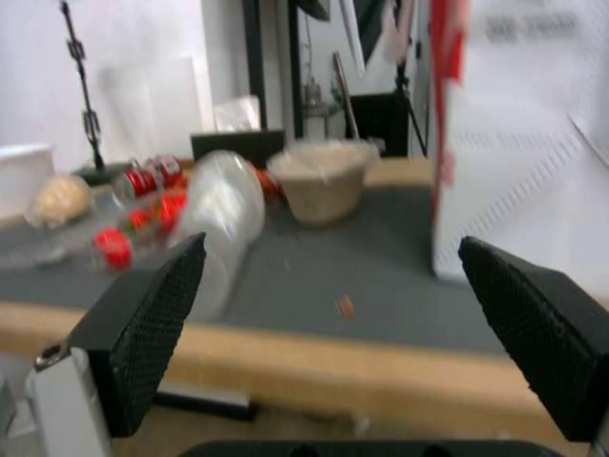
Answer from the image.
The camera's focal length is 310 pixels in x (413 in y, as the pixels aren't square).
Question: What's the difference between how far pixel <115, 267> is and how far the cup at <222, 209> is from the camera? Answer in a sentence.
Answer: Along the depth axis, pixel <115, 267> lies beyond the cup at <222, 209> by 71 millimetres.

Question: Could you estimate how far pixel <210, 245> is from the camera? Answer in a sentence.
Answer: Along the camera's viewing axis, pixel <210, 245> is 261 millimetres out.

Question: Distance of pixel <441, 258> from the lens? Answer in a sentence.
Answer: Looking through the camera, pixel <441, 258> is about 282 millimetres away.

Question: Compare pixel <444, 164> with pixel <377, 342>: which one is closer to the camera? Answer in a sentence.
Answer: Between pixel <444, 164> and pixel <377, 342>, the one that comes first in depth is pixel <377, 342>.

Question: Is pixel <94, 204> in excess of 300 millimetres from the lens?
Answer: yes

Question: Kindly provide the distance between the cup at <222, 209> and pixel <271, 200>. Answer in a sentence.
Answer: A string stretched from the cup at <222, 209> to pixel <271, 200> would measure 261 millimetres.

